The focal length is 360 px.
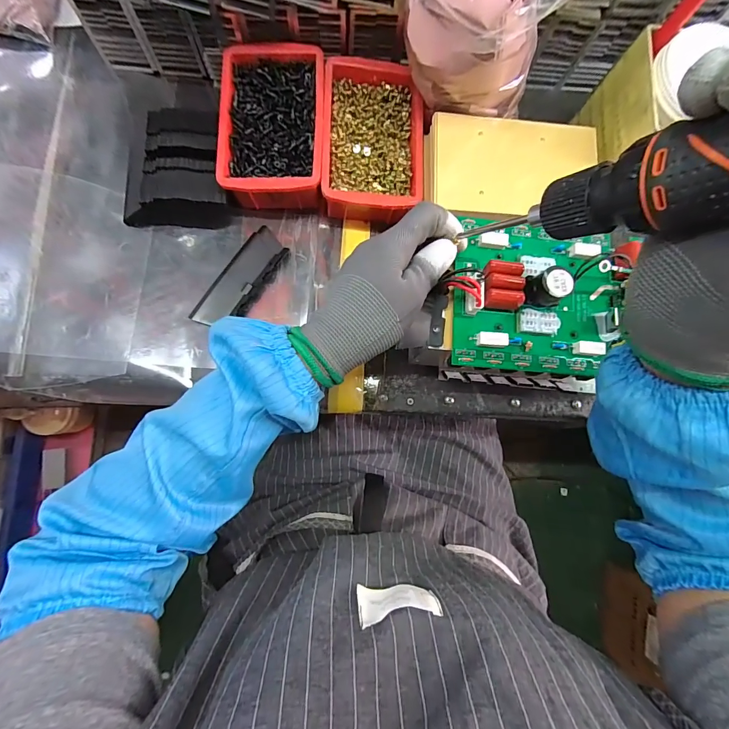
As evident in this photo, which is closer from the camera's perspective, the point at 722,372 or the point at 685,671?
the point at 722,372

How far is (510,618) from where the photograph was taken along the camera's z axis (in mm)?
223

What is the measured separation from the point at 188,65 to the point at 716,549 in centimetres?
61.5

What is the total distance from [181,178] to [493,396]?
0.38m

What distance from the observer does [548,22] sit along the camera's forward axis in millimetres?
356

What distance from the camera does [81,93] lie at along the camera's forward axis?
1.216 feet

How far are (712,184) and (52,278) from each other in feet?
1.60

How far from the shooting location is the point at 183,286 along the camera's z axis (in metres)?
0.37

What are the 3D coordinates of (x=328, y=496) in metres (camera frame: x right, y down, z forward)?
(-0.045, 0.162, 0.447)

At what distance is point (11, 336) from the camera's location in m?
0.35

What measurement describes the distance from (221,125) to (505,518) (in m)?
0.58

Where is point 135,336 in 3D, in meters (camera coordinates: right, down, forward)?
(-0.227, -0.028, 0.360)

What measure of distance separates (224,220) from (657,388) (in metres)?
0.39

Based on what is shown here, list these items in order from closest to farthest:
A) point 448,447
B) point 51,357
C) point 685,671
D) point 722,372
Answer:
point 722,372 → point 685,671 → point 51,357 → point 448,447

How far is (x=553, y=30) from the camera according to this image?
0.36 meters

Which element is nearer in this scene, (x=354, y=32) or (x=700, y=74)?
(x=700, y=74)

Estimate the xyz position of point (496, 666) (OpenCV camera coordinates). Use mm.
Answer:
(69, 158, 190)

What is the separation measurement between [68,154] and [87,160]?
1.9cm

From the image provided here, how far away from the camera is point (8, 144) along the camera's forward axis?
1.189 feet

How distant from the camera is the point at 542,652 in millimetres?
203

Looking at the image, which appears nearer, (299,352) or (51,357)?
(299,352)

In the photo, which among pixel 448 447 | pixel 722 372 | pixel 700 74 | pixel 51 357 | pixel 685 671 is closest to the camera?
pixel 700 74

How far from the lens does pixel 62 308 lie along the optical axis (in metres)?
0.36
